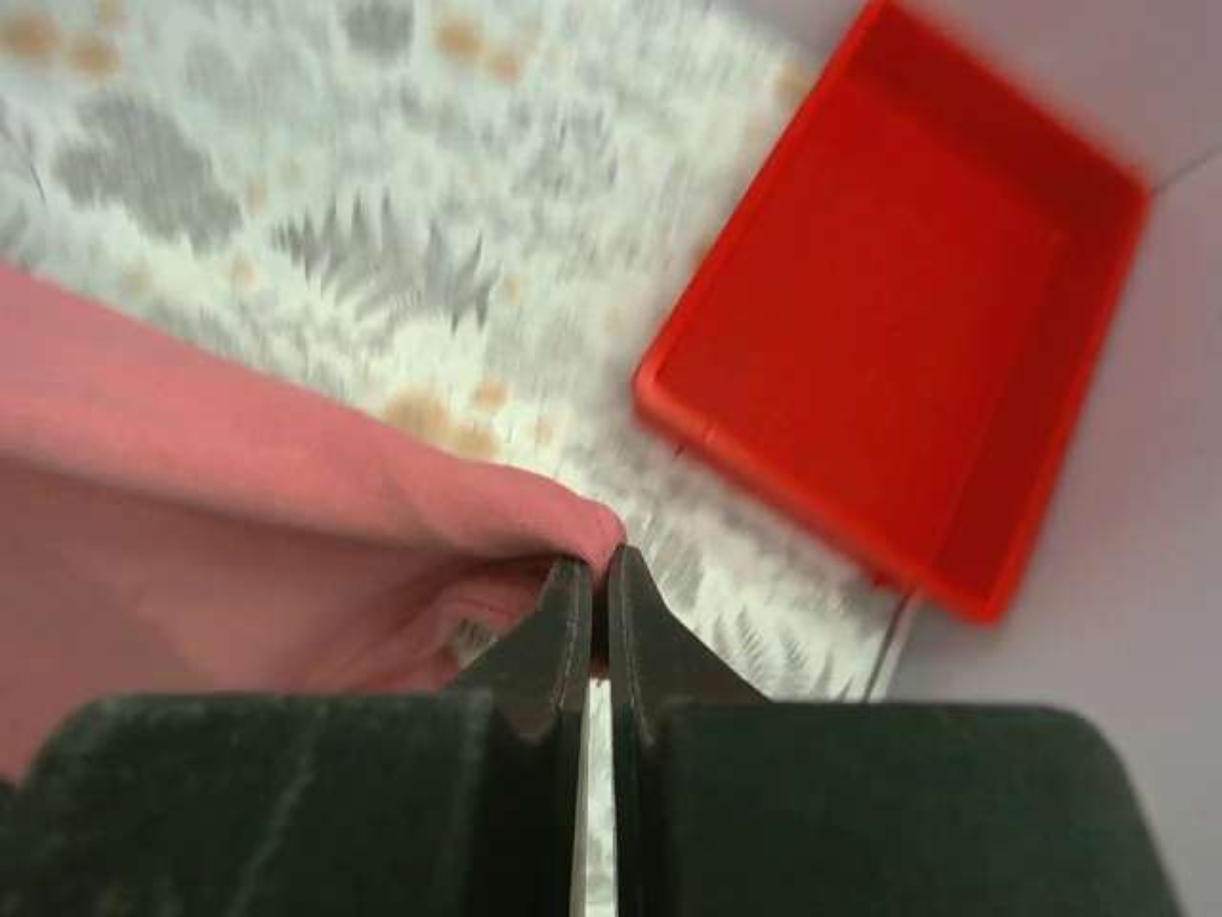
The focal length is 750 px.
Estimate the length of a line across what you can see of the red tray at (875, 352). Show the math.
Actual size: about 28.5 cm
Edge pixels: (745, 199), (1078, 408)
Size in the image = sqrt((1078 - 745)^2 + (408 - 199)^2) = 393 px
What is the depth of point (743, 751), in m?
0.032
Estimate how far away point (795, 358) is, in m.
0.586
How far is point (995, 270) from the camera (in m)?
0.655
